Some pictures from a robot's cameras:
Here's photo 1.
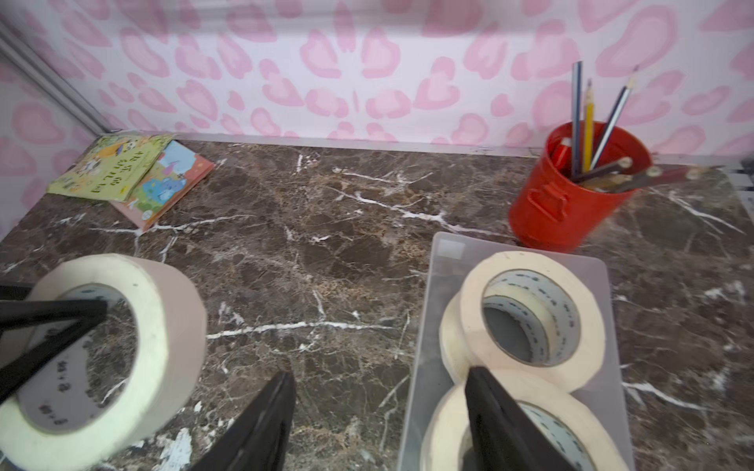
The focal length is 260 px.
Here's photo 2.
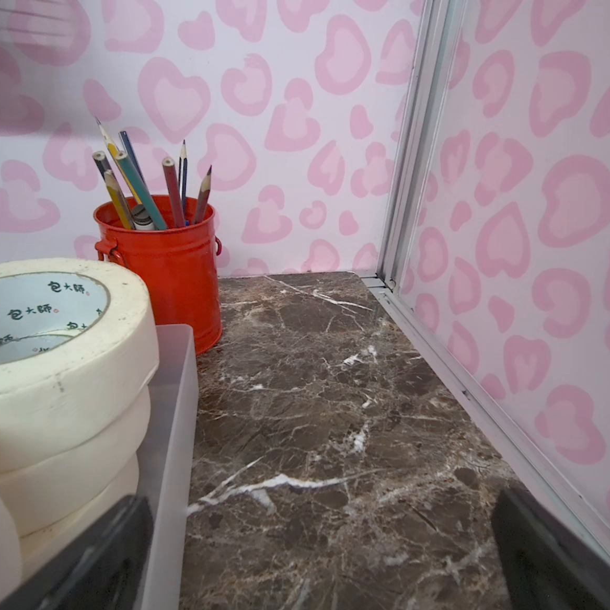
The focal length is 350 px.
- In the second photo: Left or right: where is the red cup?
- left
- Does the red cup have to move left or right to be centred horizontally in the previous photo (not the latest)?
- left
